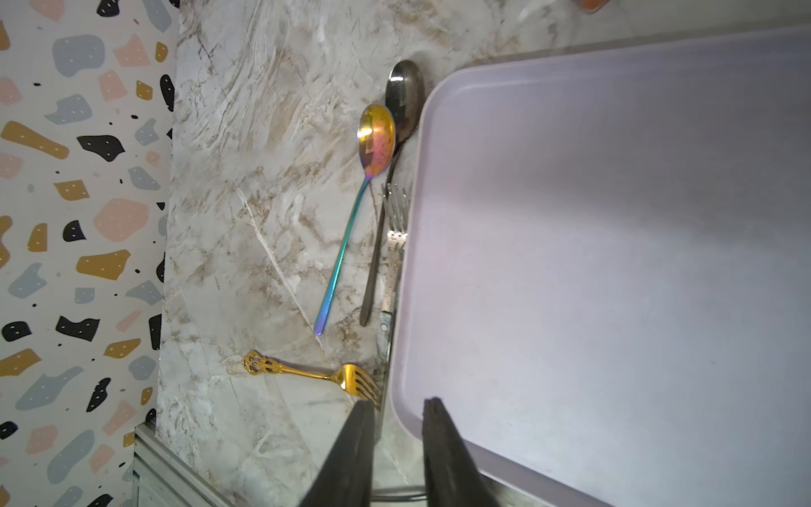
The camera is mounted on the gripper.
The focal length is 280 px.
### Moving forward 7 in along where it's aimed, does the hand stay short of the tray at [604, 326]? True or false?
false

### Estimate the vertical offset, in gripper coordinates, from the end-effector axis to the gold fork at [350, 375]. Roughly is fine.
down by 5 in

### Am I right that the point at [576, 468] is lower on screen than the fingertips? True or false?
true

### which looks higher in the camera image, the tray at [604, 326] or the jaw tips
the tray at [604, 326]

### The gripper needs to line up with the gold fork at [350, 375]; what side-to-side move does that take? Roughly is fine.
left by 2 in

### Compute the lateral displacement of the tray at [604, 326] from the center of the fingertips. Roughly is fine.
right by 5 in

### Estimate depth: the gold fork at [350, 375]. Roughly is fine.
11 in

